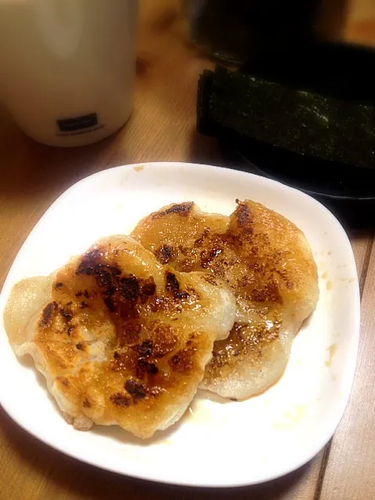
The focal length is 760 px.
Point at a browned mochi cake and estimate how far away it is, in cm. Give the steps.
Position in the image: (119, 335)
Opposite edges: (5, 324), (223, 338)
Apparent size = √((223 - 5)² + (338 - 324)²) = 218 px
True size ≈ 9.8 cm
Depth = focal length × true size / apparent size = 760 × 9.8 / 218 = 34.2 cm
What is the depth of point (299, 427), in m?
0.33
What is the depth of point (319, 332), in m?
0.36
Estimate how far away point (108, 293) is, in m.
0.34
